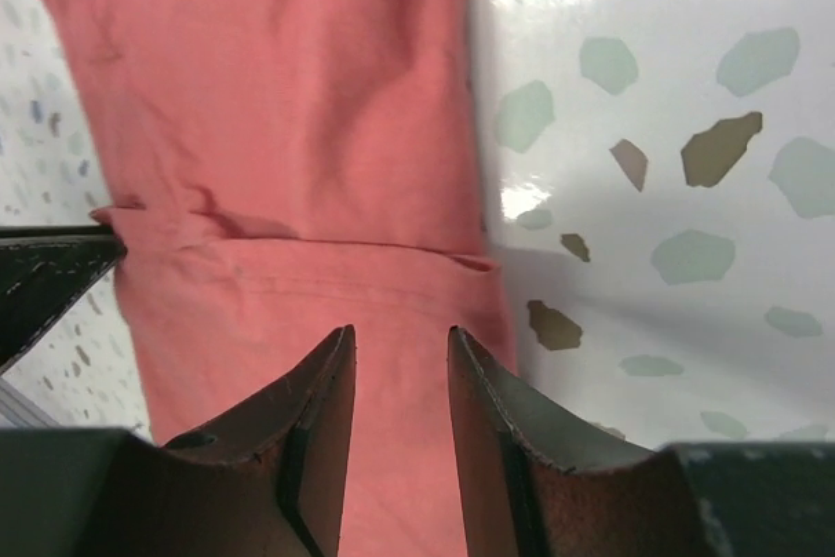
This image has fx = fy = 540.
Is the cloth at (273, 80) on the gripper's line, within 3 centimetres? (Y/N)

N

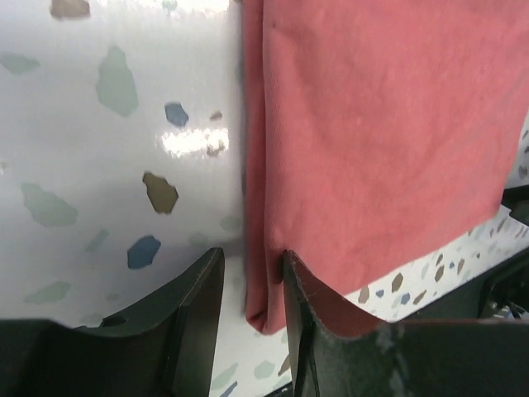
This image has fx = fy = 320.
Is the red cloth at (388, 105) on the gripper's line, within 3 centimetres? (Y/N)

N

